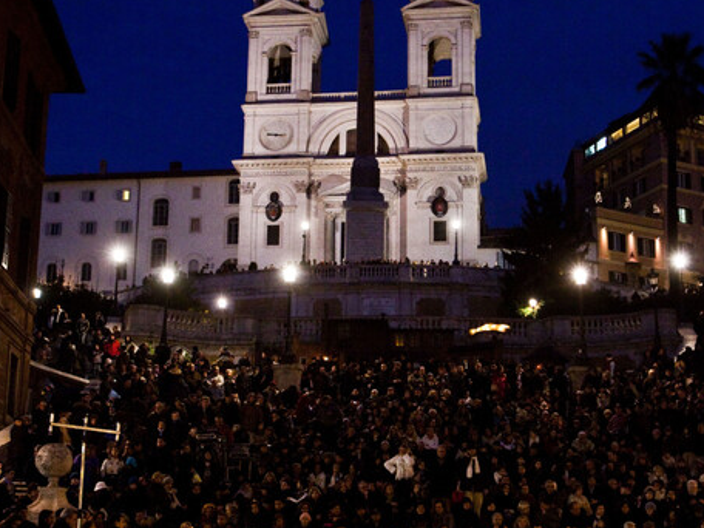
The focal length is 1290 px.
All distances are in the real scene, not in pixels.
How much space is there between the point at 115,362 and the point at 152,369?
124 centimetres

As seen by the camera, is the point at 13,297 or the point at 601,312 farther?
the point at 601,312

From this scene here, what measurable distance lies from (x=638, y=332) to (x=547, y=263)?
14.8 m

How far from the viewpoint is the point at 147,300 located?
174ft

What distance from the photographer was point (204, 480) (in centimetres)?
2260

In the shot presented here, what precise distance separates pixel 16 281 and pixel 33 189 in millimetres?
2725

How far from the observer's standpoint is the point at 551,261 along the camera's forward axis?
5793 centimetres

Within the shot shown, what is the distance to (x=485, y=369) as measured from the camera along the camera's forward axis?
32026 millimetres

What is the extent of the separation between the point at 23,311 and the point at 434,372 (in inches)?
419

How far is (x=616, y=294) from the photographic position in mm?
58210

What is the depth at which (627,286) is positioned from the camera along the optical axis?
61899mm

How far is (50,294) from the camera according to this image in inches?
2055

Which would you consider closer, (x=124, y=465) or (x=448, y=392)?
(x=124, y=465)

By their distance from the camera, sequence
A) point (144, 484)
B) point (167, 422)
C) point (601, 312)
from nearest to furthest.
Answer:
point (144, 484), point (167, 422), point (601, 312)

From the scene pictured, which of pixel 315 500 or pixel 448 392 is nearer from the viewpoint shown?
pixel 315 500

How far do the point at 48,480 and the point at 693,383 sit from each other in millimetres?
16529

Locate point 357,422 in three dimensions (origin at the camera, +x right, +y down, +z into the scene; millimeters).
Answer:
(111, 3199, 26101)

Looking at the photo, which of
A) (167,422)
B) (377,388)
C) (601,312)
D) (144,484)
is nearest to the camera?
(144,484)

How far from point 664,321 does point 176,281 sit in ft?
77.1

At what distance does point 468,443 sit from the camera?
24.4m

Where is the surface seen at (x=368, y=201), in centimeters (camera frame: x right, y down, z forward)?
(78, -302, 6214)

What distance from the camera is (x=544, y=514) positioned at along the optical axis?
21054 millimetres

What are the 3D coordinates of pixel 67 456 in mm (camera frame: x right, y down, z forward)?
(-4022, 2714, 18329)
